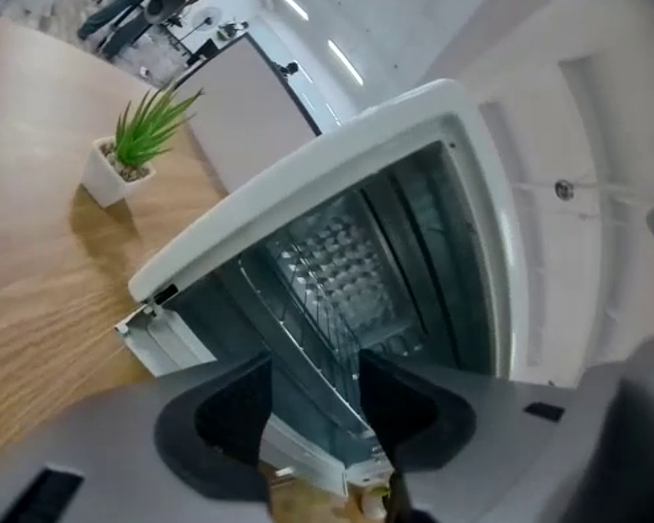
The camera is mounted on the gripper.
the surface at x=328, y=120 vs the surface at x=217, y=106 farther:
surface at x=328, y=120
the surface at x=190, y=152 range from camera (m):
0.310
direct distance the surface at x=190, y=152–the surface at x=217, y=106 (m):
0.143
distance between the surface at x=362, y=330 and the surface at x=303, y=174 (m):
0.387
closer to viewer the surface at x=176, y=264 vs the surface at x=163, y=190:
surface at x=176, y=264
